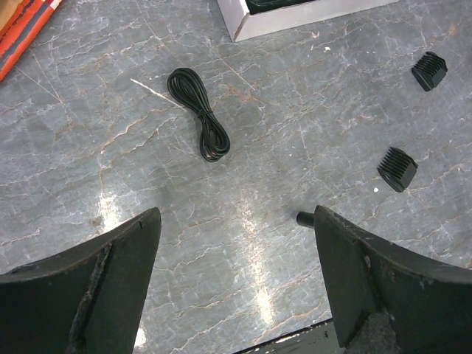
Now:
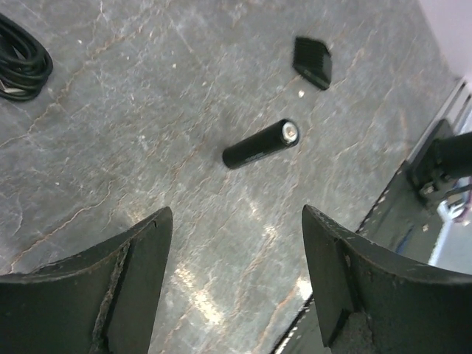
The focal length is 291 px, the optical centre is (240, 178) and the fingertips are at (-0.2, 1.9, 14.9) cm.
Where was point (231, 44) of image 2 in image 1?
[334, 146]
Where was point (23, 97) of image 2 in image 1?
[212, 160]
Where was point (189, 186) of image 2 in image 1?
[270, 226]
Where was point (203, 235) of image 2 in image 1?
[266, 255]
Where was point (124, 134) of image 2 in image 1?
[248, 187]
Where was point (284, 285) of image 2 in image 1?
[303, 306]
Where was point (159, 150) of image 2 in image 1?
[262, 201]
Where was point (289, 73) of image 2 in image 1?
[372, 173]
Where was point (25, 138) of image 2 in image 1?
[206, 178]
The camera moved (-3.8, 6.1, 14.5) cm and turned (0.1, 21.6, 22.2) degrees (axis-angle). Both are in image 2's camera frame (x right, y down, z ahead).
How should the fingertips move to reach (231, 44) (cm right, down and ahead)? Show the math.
Match in image 1: (334, 146)
Lens distortion: small
Corrected for the turn = (334, 146) rotated by (-0.1, -21.6, -22.2) degrees = (206, 137)
Shift in y = 137 - 44 = 93 px
Pixels from centre = 137 - 178 = -41 px
Depth = (focal length × move down - pixels from centre × move ahead) / shift = (291 × 6.1 - (-41) × 14.5) / 93 = (1775.1 - (-594.5)) / 93 = 2369.6 / 93 = 25.5 cm
Right of the camera = (x - centre x) × depth / focal length = (231 - 240) × 25.5 / 291 = -0.8 cm
Down from the camera = (y - centre y) × depth / focal length = (44 - 178) × 25.5 / 291 = -11.7 cm
From the fingertips = (right, down, depth) - fingertips = (-0.8, -11.7, 25.5) - (-0.2, 1.9, 14.9) = (-0.6, -13.6, 10.6) cm
Would the fingertips close on that exact spot? no
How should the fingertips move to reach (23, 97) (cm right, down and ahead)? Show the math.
Match in image 1: (212, 160)
Lens distortion: small
Corrected for the turn = (212, 160) rotated by (-0.1, -21.6, -22.2) degrees = (89, 195)
Shift in y = 195 - 97 = 98 px
Pixels from centre = 195 - 178 = 17 px
Depth = (focal length × move down - pixels from centre × move ahead) / shift = (291 × 6.1 - 17 × 14.5) / 98 = (1775.1 - 246.5) / 98 = 1528.6 / 98 = 15.6 cm
Right of the camera ≈ -11.9 cm
Down from the camera ≈ -4.4 cm
From the fingertips = (right, down, depth) - fingertips = (-11.9, -4.4, 15.6) - (-0.2, 1.9, 14.9) = (-11.7, -6.3, 0.7) cm
Would the fingertips close on that exact spot? no
